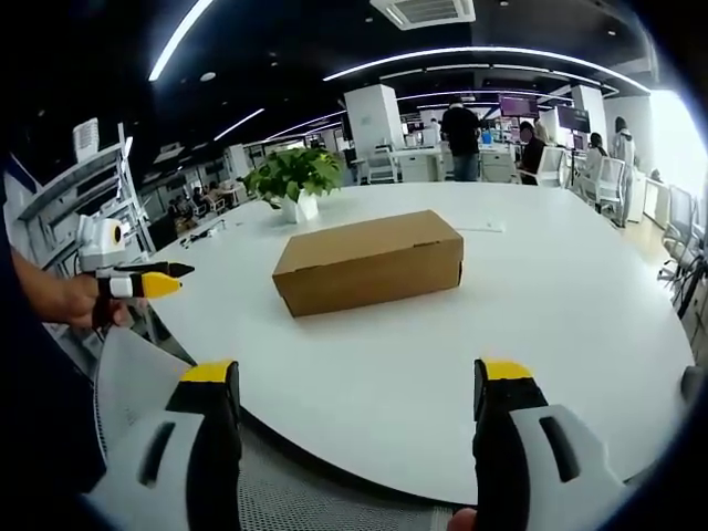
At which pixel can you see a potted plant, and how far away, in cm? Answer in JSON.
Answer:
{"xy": [294, 177], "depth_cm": 76.4}

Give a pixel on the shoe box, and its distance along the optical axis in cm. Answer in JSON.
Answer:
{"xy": [371, 262], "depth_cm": 33.8}

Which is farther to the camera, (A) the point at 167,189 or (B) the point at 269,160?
(A) the point at 167,189

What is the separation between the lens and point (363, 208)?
0.897 meters

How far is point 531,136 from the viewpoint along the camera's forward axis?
5.958 ft

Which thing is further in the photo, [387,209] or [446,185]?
[446,185]

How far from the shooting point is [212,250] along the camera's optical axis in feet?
2.842

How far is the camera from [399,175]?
3313mm

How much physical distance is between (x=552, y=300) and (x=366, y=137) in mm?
5875

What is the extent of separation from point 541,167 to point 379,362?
8.561 ft

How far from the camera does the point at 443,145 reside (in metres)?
2.729

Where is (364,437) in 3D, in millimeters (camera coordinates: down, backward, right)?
(179, -187, 10)

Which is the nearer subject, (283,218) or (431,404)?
(431,404)

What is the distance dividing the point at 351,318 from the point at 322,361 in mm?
90

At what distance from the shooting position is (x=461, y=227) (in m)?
0.571

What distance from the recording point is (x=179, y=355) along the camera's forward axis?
33.2 centimetres

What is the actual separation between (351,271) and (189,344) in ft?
1.159

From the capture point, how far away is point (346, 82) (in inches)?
169.69

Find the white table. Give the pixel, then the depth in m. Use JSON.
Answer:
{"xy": [531, 332], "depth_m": 0.239}

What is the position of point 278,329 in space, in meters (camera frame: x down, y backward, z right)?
(0.114, -0.366, -0.128)
